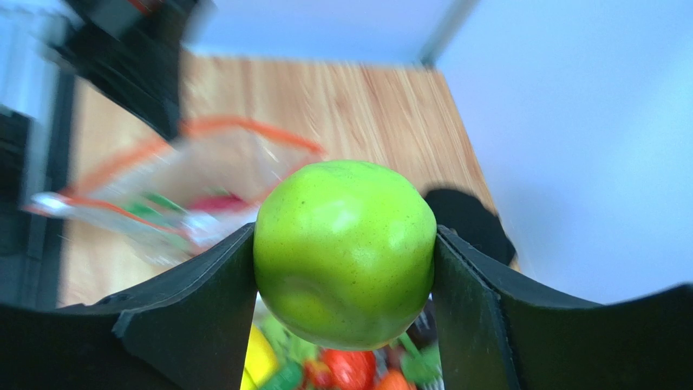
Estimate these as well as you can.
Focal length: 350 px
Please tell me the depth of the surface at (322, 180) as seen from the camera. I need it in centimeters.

11.9cm.

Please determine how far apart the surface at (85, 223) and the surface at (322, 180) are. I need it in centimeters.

About 47.7cm apart.

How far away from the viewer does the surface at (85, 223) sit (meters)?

Looks like 0.458m.

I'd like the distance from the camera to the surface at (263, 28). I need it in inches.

It's 26.2in away.

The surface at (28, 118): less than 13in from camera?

no

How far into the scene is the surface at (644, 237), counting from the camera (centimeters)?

That's 45.8cm.

